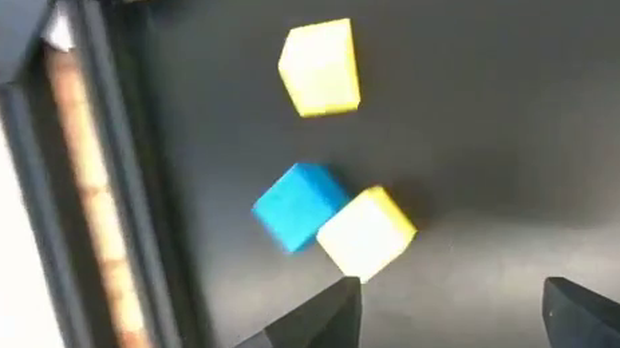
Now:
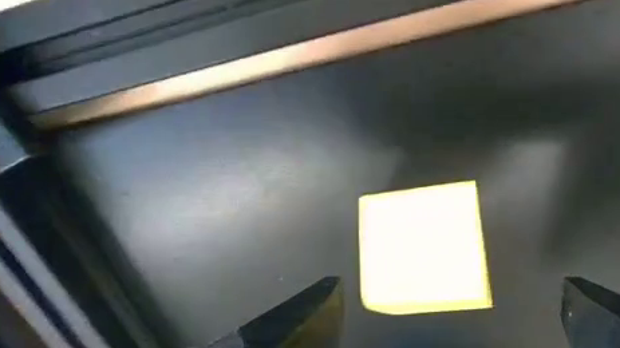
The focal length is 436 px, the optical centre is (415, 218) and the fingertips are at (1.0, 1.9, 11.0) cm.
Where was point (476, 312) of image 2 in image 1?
[346, 113]
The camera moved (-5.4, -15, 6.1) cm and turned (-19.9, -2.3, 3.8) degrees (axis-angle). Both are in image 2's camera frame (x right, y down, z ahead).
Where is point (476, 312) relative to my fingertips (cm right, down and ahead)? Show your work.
Same point in image 1: (346, 113)
Lens distortion: small
Corrected for the turn = (346, 113) rotated by (19.9, 2.3, -3.8) degrees = (341, -63)
Shift in y = -63 − 312 = -375 px
Pixels from centre = -63 − 218 = -281 px
Depth = (focal length × move down − pixels from centre × move ahead) / shift = (436 × (-15) − (-281) × 6.1) / (-375) = (-6540 − (-1714.1)) / (-375) = -4825.9 / (-375) = 12.9 cm
Right of the camera = (x − centre x) × depth / focal length = (476 − 415) × 12.9 / 436 = 1.8 cm
Down from the camera = (y − centre y) × depth / focal length = (312 − 218) × 12.9 / 436 = 2.8 cm
From the fingertips = (right, down, depth) − fingertips = (1.8, 2.8, 12.9) − (1.0, 1.9, 11.0) = (0.8, 0.9, 1.9) cm
Between the fingers? no
